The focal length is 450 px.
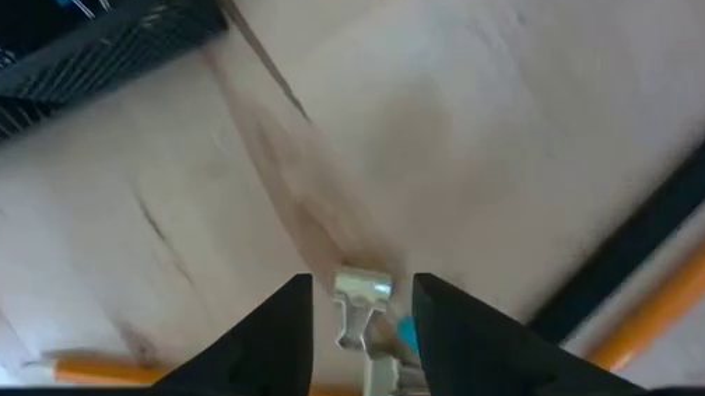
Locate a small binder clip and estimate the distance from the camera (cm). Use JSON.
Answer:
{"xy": [364, 325], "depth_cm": 13.2}

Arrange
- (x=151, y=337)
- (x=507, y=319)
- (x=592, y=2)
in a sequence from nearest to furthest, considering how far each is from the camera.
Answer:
(x=507, y=319) < (x=592, y=2) < (x=151, y=337)

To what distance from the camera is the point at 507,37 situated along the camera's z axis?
12.0cm

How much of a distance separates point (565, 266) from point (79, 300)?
147 mm

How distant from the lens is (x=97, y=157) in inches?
5.17

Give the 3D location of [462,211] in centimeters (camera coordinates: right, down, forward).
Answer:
(3.0, 0.4, 12.7)

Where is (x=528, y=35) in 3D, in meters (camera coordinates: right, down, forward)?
(0.045, -0.041, 0.120)

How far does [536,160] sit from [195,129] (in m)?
0.095

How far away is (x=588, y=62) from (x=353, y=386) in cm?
11.0

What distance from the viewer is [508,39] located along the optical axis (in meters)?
0.120

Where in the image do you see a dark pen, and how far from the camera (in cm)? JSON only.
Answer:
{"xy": [669, 217], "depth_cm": 12.1}

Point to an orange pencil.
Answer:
(153, 372)

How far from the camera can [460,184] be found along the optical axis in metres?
0.126

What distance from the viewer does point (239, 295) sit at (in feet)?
0.440

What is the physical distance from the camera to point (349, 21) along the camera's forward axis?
0.400 feet

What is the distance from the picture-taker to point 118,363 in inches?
5.51

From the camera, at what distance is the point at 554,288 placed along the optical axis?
0.128 m

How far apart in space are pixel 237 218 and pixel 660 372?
12.6 centimetres

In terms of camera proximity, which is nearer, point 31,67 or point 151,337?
point 31,67

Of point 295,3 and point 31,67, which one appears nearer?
point 31,67
